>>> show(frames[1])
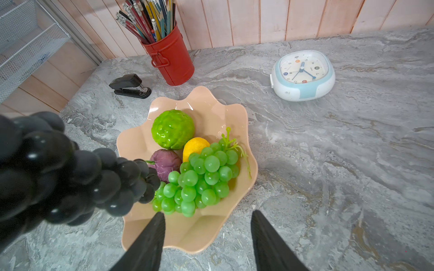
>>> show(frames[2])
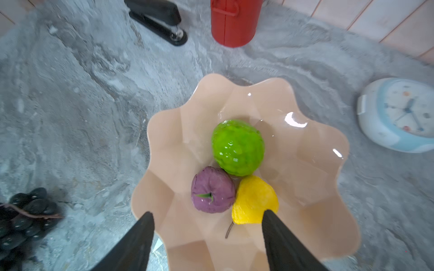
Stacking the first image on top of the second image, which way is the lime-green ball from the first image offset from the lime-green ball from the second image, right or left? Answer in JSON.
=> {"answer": "left"}
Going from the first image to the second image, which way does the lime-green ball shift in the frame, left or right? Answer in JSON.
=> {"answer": "right"}
